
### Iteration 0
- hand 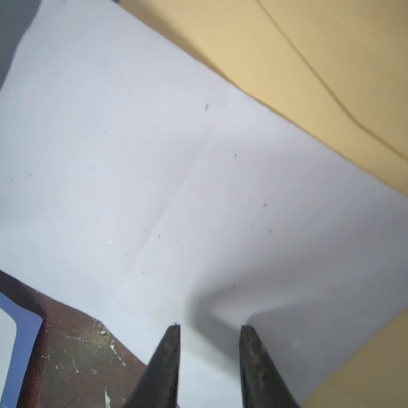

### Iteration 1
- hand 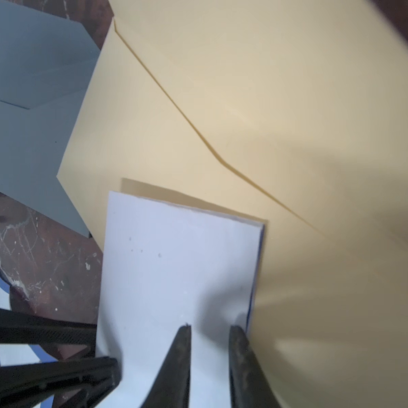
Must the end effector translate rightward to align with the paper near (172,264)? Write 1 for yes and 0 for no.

0

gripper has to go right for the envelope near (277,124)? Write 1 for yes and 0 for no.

1

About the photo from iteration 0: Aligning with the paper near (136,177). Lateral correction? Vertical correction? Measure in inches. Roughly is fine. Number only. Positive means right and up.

(-1, 2)

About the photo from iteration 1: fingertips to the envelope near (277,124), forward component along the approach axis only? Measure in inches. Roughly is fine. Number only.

1

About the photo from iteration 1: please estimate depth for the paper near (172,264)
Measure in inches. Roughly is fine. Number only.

4

